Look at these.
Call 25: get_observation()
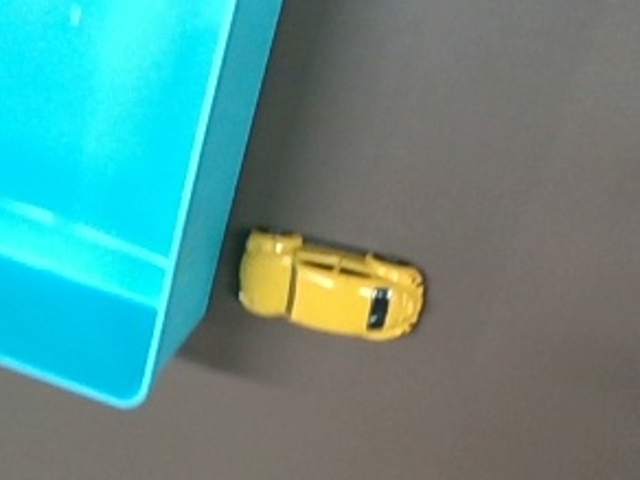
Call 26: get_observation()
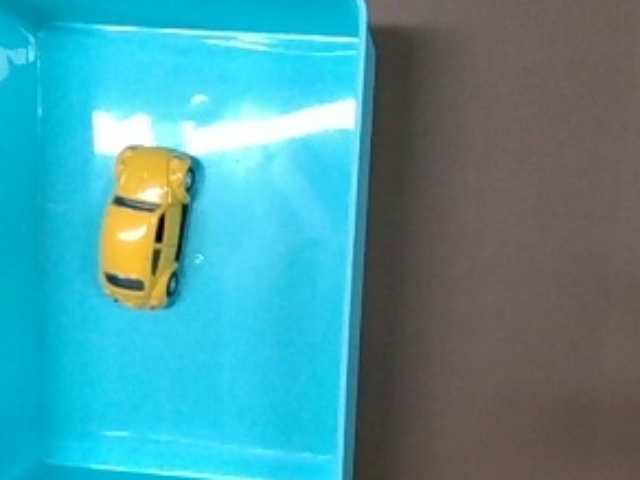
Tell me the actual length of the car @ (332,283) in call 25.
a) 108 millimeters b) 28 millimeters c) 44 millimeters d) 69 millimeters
a) 108 millimeters
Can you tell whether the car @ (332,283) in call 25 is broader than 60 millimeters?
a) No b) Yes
a) No
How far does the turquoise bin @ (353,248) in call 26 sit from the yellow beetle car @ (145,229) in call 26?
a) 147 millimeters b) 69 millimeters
a) 147 millimeters
